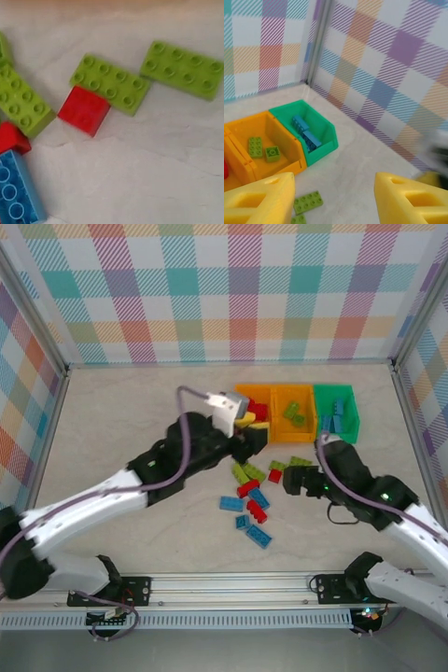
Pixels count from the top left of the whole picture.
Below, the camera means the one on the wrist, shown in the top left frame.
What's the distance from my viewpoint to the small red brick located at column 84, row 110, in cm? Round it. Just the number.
29

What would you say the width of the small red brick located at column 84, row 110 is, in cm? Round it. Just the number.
3

